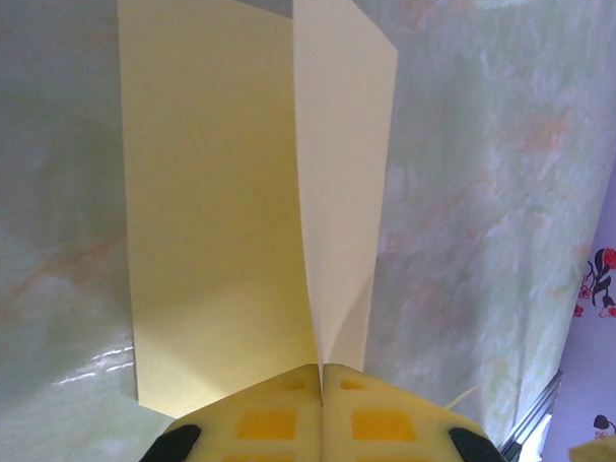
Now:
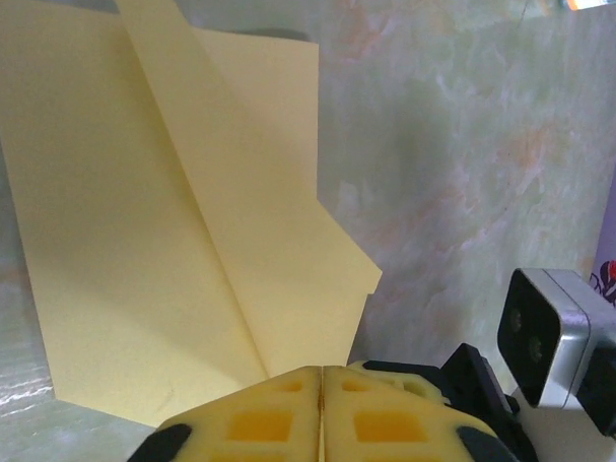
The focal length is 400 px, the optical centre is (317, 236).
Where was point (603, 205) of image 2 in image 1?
[603, 193]
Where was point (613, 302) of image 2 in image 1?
[606, 288]
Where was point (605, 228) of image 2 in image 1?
[602, 216]
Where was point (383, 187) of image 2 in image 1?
[426, 170]
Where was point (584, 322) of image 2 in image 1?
out of view
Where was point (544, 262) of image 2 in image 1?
[552, 249]
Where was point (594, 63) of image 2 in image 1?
[611, 47]
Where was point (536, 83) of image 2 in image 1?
[563, 66]
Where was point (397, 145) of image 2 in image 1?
[441, 126]
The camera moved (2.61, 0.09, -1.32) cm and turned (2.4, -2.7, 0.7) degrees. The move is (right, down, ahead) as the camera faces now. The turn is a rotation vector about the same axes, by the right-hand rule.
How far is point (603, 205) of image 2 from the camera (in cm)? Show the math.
Match in image 1: (603, 193)
Lens distortion: small
With the camera's turn undone = (603, 193) rotated by (-2.4, 2.7, -0.7) degrees = (631, 205)
Shift in x = 631 - 603 = 28 px
Pixels from centre = 631 - 317 = 314 px
Depth = (focal length · move right - pixels from centre · move ahead) / shift = (400 · 2.61 - 314 · (-1.32)) / 28 = (1044 - (-414.48)) / 28 = 1458.48 / 28 = 52.1 cm
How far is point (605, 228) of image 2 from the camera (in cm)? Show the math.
Match in image 1: (602, 216)
Lens distortion: small
With the camera's turn undone = (602, 216) rotated by (-2.4, 2.7, -0.7) degrees = (631, 229)
Shift in x = 631 - 605 = 26 px
Pixels from centre = 631 - 317 = 314 px
Depth = (focal length · move right - pixels from centre · move ahead) / shift = (400 · 2.61 - 314 · (-1.32)) / 26 = (1044 - (-414.48)) / 26 = 1458.48 / 26 = 56.1 cm
